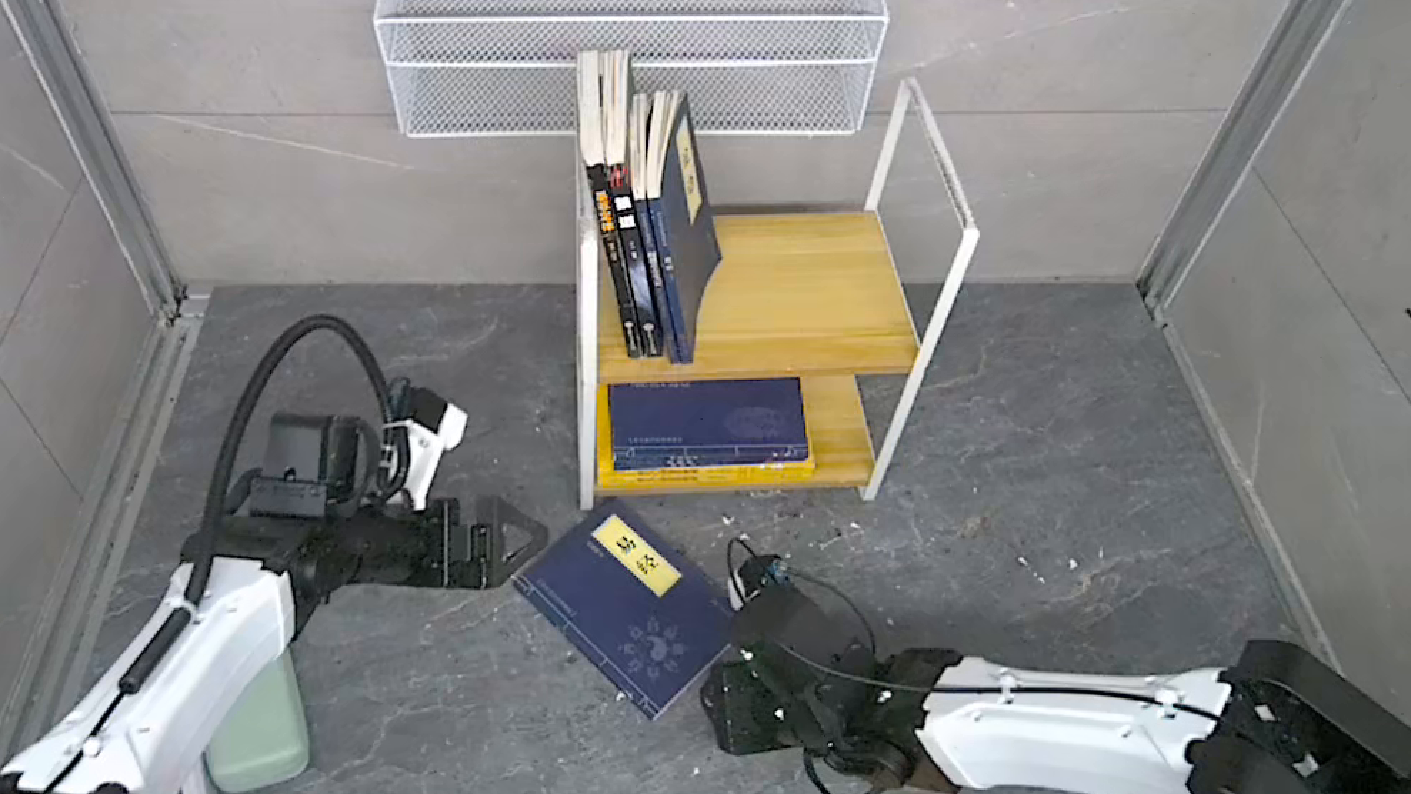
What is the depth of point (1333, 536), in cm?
98.7
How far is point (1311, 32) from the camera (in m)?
0.992
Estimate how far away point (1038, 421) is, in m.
1.117
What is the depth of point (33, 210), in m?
1.053
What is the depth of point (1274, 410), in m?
1.093
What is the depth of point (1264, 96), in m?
1.050
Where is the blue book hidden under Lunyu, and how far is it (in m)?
(719, 419), 0.990 m
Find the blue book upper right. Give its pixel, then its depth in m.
(651, 113), 0.816 m
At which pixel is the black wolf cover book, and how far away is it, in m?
(630, 226), 0.777 m
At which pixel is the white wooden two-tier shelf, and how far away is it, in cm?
(716, 350), 89.9 cm
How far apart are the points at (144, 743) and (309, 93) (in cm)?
76.1
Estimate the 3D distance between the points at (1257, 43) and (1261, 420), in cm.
39.0
